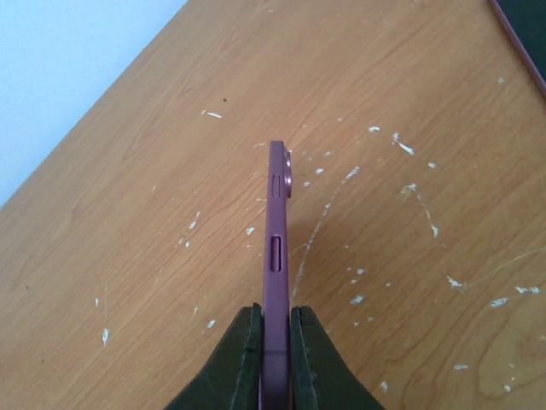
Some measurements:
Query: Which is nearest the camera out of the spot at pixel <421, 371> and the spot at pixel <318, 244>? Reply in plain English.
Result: I'd say the spot at pixel <421, 371>.
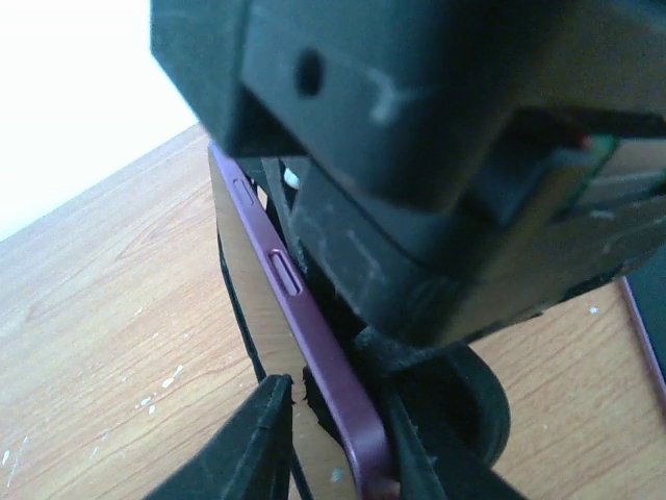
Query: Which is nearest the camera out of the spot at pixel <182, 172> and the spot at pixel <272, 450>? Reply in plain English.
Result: I'd say the spot at pixel <272, 450>.
